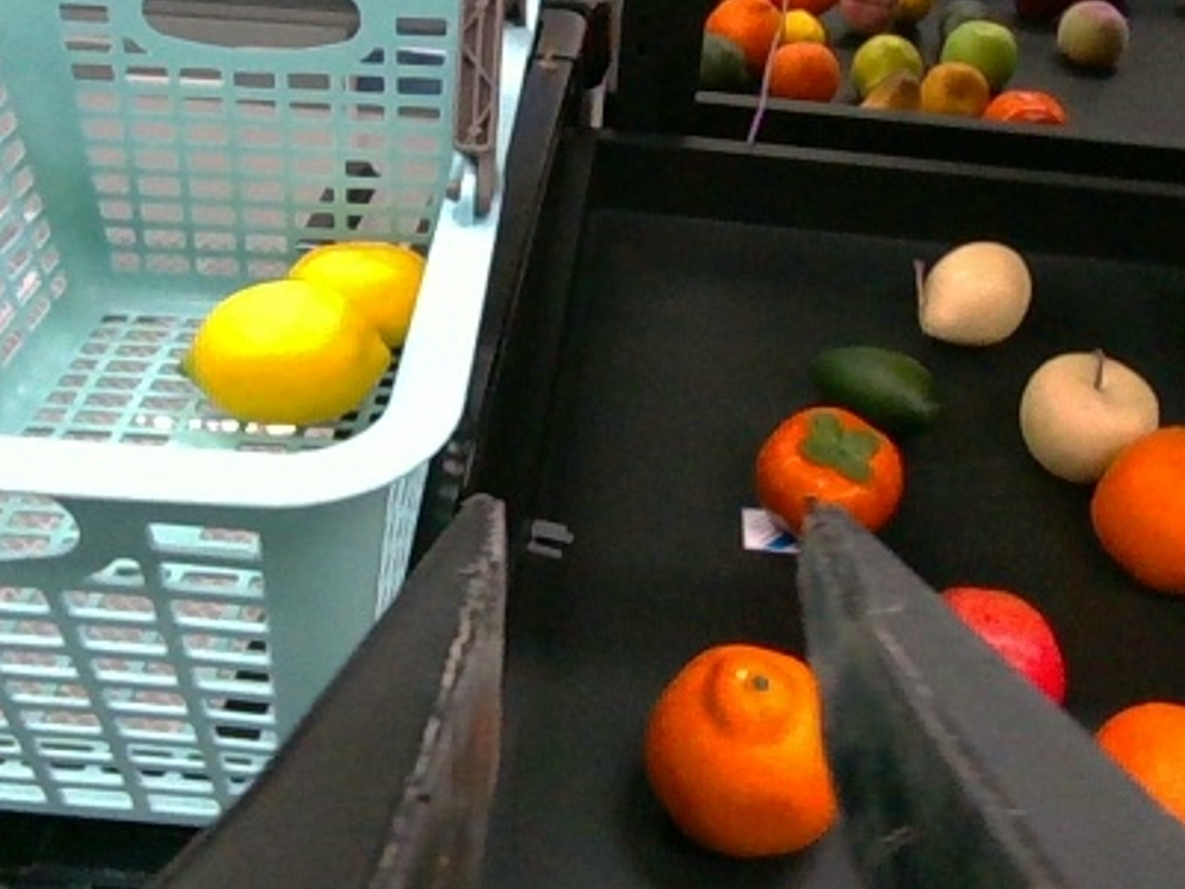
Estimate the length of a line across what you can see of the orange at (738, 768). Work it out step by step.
Physical span ≈ 9.1 cm
Edges: (718, 645), (753, 857)
Span in the image = √((753 - 718)² + (857 - 645)²) = 215 px
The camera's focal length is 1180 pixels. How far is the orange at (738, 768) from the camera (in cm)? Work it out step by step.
Depth = focal length × physical span / span in the image = 1180 × 9.1 / 215 = 49.9 cm
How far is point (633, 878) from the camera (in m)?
0.53
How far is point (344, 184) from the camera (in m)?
0.60
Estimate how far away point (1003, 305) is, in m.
0.87
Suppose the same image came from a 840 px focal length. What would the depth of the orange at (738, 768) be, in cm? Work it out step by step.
Depth = focal length × physical span / span in the image = 840 × 9.1 / 215 = 35.6 cm
